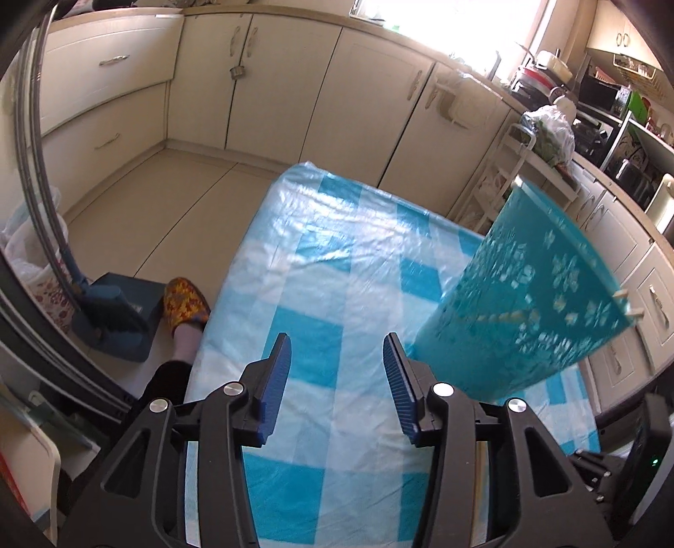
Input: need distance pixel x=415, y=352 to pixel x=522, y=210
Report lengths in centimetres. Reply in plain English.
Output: ~14.5 cm
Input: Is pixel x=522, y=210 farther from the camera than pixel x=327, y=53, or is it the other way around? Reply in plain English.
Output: Pixel x=327, y=53.
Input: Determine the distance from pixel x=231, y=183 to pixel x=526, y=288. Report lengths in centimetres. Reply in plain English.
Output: Close to 112.1 cm.
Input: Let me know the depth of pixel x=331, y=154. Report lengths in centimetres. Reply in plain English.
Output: I'd say 102.7 cm.
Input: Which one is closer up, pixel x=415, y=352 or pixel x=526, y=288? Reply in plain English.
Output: Should be pixel x=526, y=288.
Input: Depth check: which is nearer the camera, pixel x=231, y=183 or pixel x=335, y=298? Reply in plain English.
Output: Pixel x=335, y=298, it seems.
